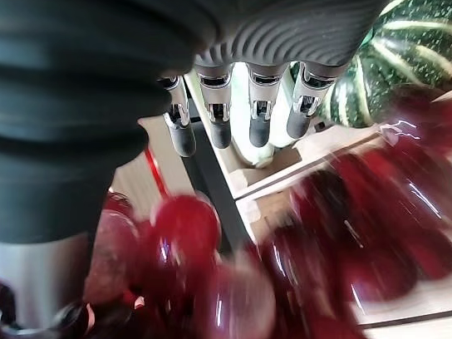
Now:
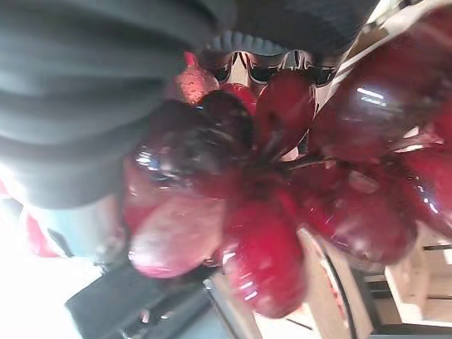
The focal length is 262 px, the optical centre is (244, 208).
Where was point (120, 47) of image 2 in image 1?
on the gripper
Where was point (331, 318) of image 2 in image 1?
out of view
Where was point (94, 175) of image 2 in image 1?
moved
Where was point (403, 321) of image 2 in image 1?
out of view
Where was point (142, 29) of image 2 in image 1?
on the gripper
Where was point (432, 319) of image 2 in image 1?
out of view
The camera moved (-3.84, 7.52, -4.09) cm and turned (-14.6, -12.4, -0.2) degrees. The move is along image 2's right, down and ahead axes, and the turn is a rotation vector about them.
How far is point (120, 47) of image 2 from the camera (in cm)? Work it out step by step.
Match in image 1: it moves with the camera, so can't triangulate
Depth ≈ 4.7 cm
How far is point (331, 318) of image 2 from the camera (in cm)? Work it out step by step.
Match in image 1: out of view, so can't triangulate
Depth ≈ 46.5 cm
